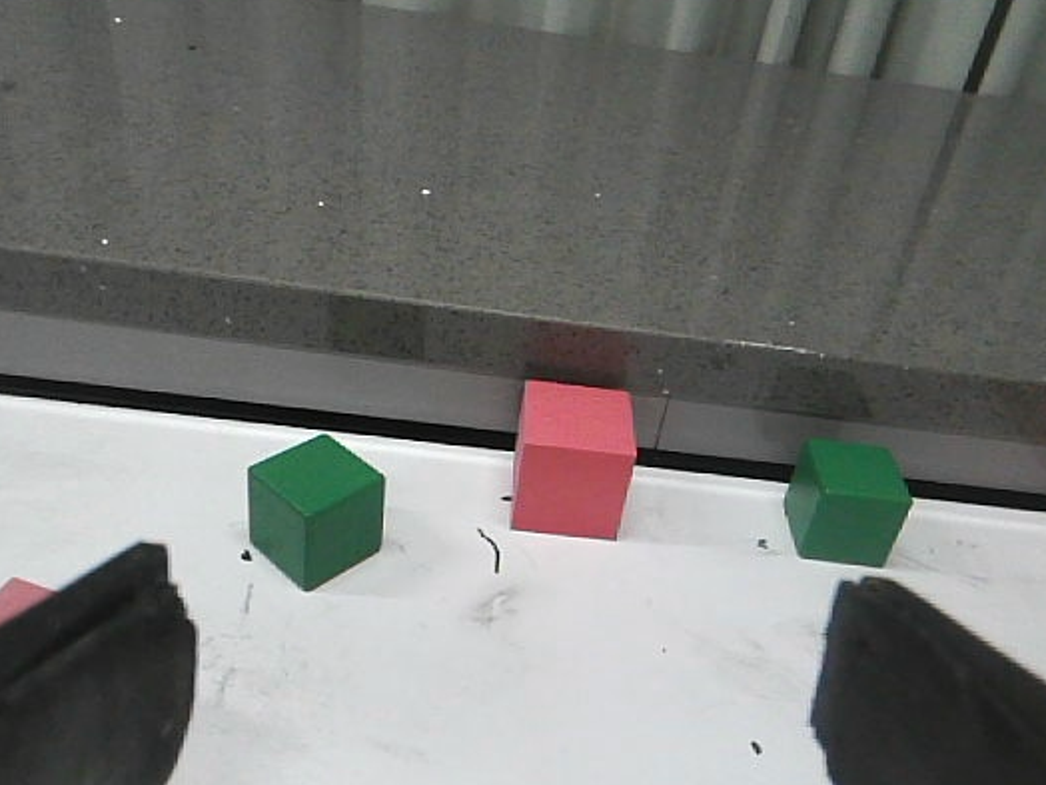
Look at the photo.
<question>When the wrist drifts right in the image from above the green cube at <314, 494>, is it going toward or away from the red cube at <575, 440>? Answer in JSON.</question>
<answer>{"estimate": "toward"}</answer>
<question>If a laser pointer's dot moved from the green cube at <314, 494> to the red cube at <575, 440> on a screen displaying this picture, would it travel right or left? Answer in JSON.</question>
<answer>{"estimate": "right"}</answer>
